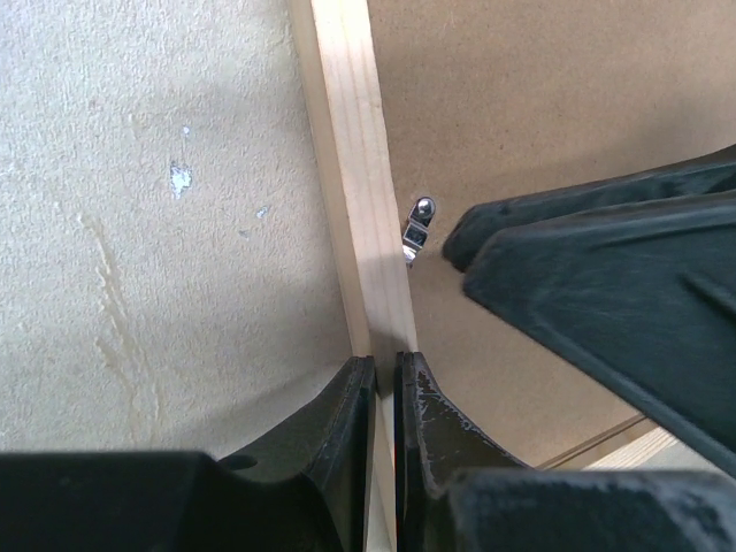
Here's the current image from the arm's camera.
- i need the depth for pixel <648, 116>
(Unit: mm) Roughly is fine. Format: JSON
- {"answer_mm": 180}
- Measure how far pixel <648, 116> and pixel <194, 510> are from each other. (Unit: mm) Roughly is fine. Format: JSON
- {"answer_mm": 202}
- How far off is pixel <194, 510> from whoever took this picture? (Unit: mm) Roughly is fine. Format: JSON
- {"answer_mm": 38}
- Can you tell me whether pixel <41, 289> or pixel <728, 360> is closer to the camera? Format: JSON
- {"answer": "pixel <728, 360>"}
- Estimate the real-world distance between pixel <163, 263> and pixel <41, 289>. (Unit: mm) Roughly is fine. Format: JSON
- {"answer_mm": 28}
- Depth of pixel <163, 263> from the viewer? (Unit: mm) Roughly is fine. Format: JSON
- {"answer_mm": 138}
